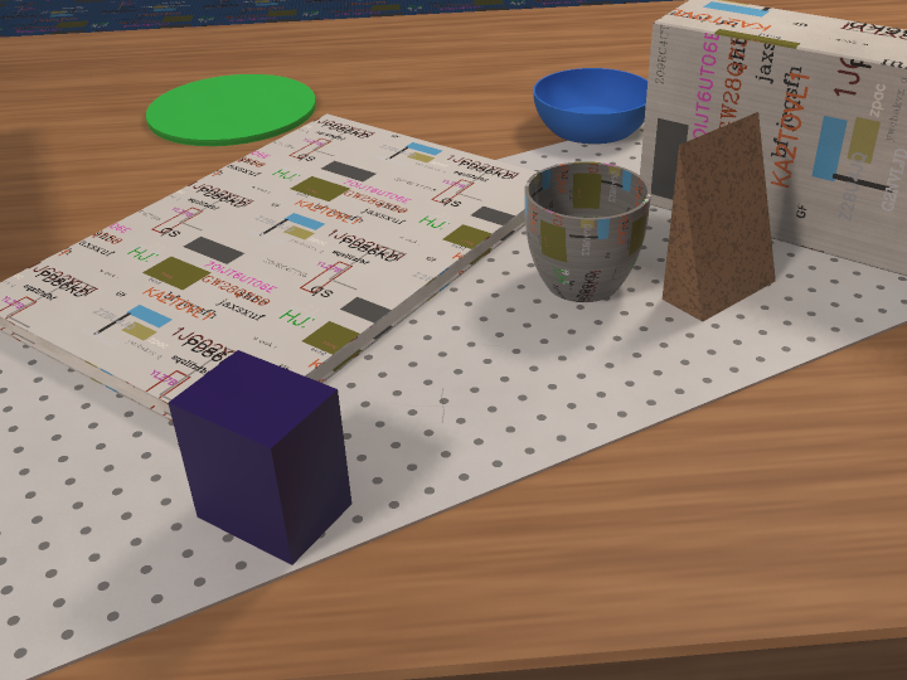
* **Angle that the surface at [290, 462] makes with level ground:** 90°
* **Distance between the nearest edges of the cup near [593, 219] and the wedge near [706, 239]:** 0.4 in
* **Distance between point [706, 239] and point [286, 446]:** 7.8 in
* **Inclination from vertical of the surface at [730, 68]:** 0°
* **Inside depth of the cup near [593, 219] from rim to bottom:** 1.5 in
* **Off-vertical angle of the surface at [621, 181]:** 1°
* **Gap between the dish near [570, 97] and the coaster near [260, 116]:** 5.2 in
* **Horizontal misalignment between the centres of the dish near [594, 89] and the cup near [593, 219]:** 6.5 in
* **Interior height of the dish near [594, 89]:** 0.8 in
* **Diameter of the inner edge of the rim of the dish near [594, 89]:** 2.6 in
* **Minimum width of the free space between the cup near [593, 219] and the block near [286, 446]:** 5.2 in
